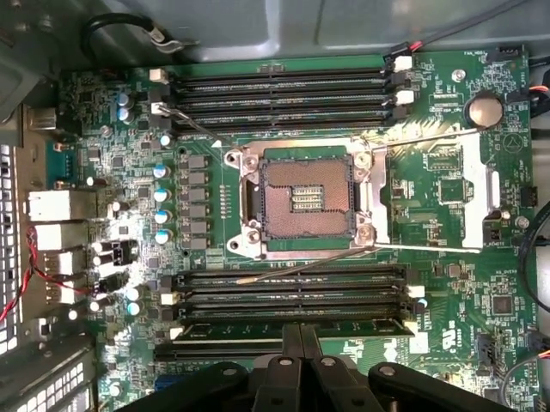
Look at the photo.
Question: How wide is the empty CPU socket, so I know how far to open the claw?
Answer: 5.8 cm

